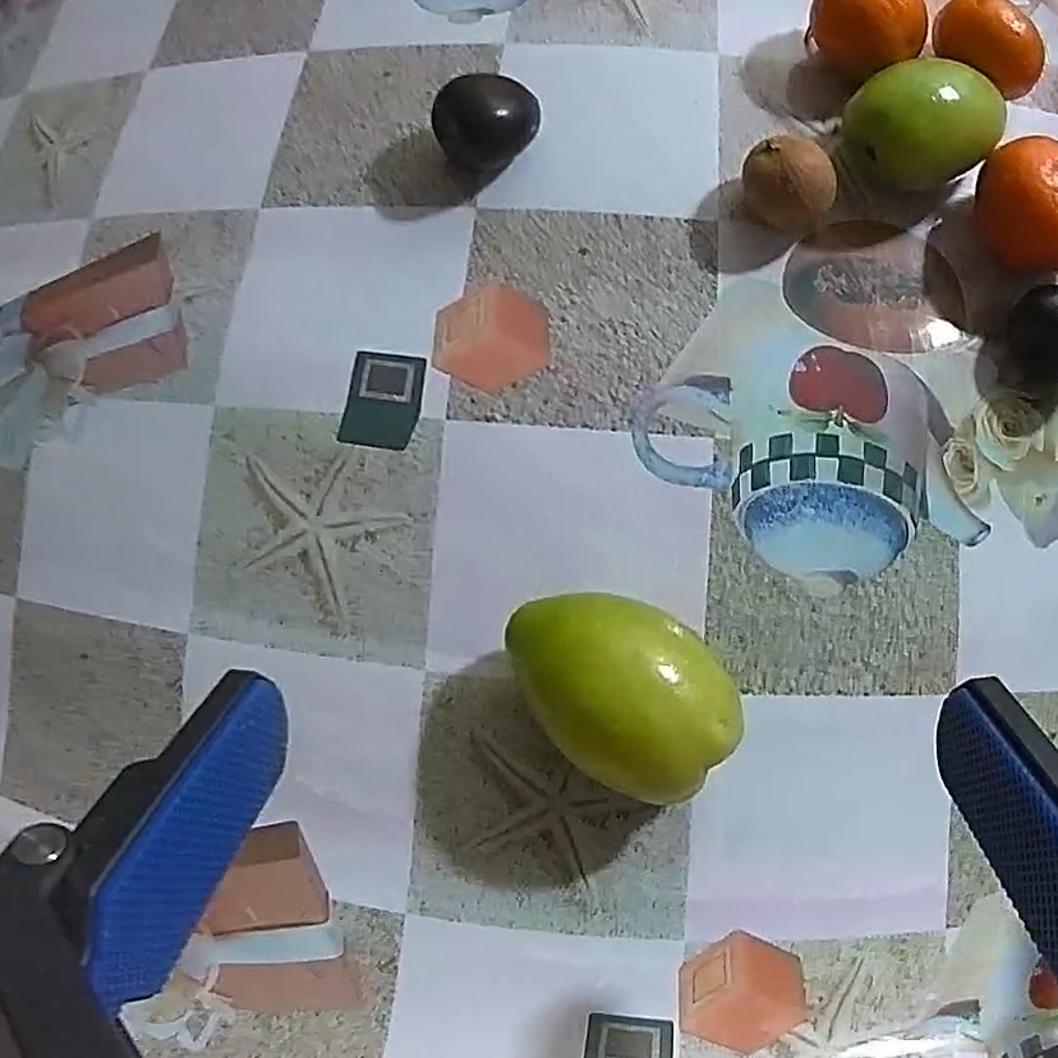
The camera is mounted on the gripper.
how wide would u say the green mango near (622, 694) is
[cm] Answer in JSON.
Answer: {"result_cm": 3.6}
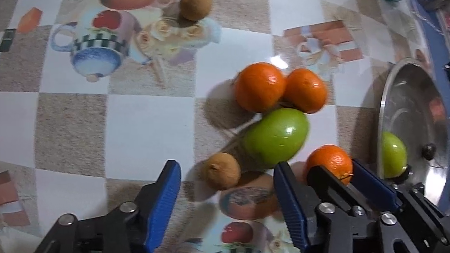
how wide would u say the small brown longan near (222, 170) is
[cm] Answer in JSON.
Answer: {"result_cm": 2.3}
